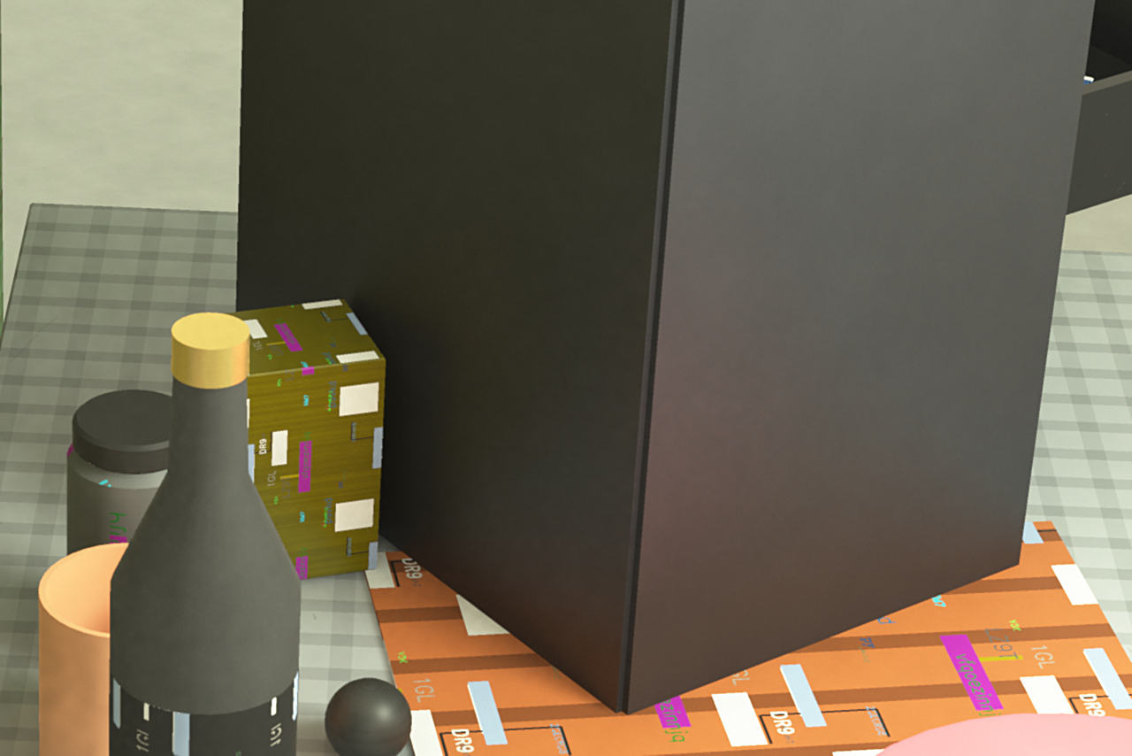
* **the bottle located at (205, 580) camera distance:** 5.1ft
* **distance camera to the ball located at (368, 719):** 5.9ft
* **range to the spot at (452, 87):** 6.0ft
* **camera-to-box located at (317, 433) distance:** 6.2ft
